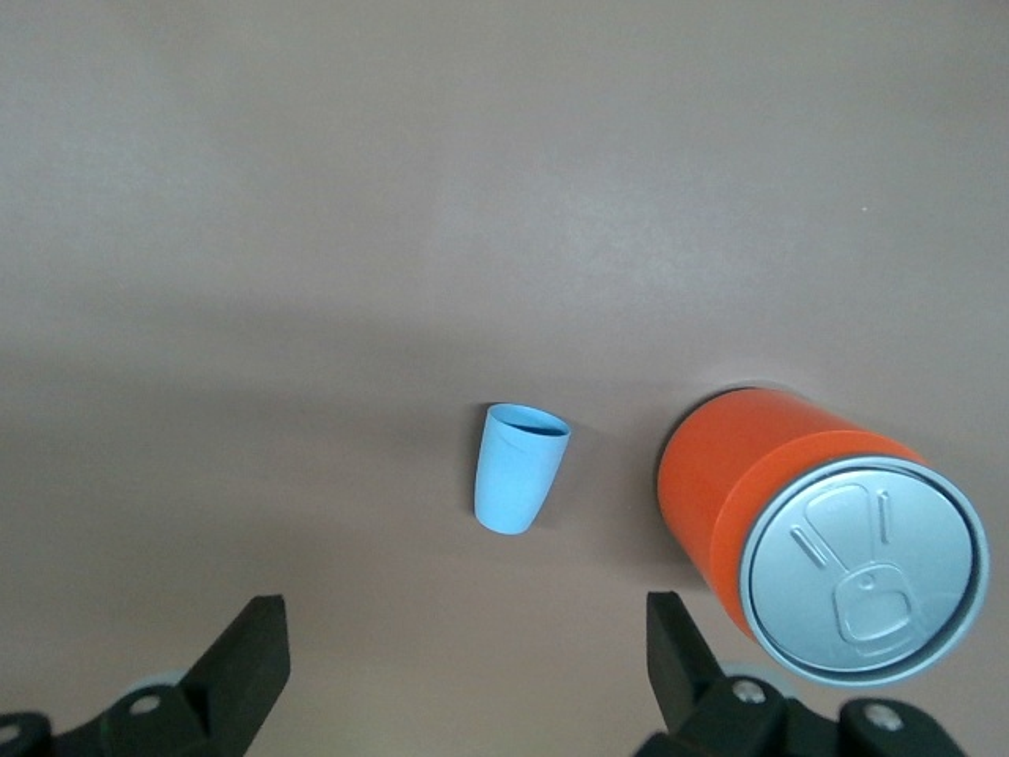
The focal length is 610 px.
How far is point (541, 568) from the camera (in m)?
0.626
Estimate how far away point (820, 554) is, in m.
0.401
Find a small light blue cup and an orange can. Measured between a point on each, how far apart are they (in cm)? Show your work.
Small light blue cup: pixel (524, 445), depth ≈ 53.2 cm
Orange can: pixel (839, 551), depth ≈ 40.0 cm
Gap across the image ≈ 21.3 cm
Depth gap = 53.2 − 40.0 = 13.2 cm
Distance = √(gap across the image² + depth gap²) = √(21.3² + 13.2²) = 25.1 cm
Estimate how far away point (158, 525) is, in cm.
62.5
